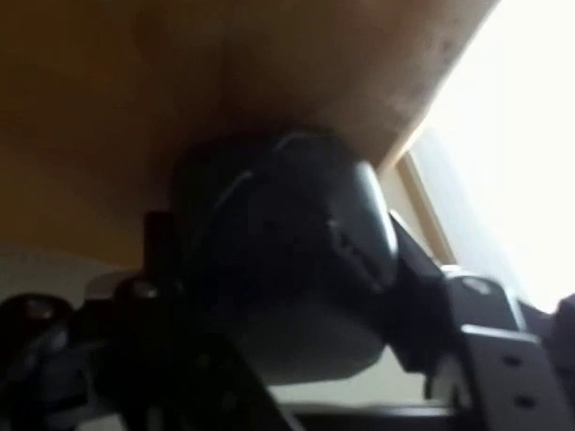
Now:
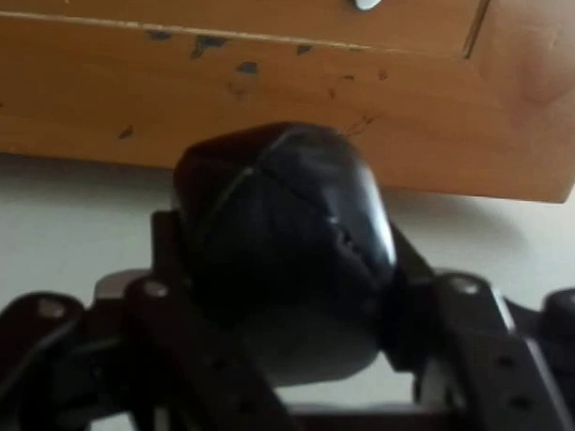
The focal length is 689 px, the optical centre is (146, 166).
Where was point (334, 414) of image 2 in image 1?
on the gripper
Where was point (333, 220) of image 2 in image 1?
moved
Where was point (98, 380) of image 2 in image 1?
on the gripper
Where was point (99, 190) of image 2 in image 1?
out of view
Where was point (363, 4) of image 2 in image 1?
out of view
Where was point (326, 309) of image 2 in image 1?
moved
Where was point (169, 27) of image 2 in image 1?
out of view
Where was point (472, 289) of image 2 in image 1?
on the gripper
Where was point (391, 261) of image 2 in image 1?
on the gripper
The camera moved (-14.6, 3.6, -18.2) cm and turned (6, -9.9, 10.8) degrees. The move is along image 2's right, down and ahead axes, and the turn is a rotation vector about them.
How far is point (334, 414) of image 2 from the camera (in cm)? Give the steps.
In image 1: it moves with the camera, so can't triangulate
Depth: about 9.5 cm
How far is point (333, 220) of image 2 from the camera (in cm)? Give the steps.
In image 1: it moved, so can't triangulate
Depth: about 13.4 cm
